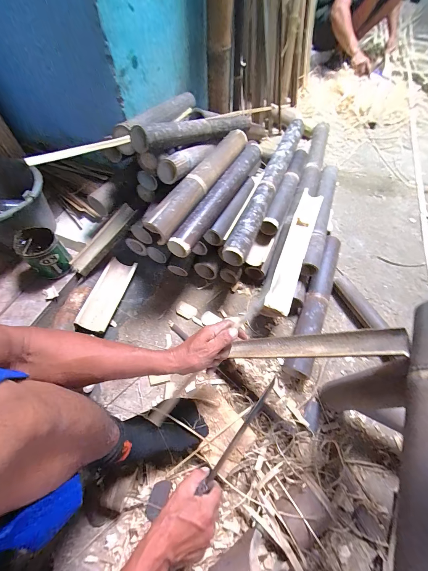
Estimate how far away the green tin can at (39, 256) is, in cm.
65.6
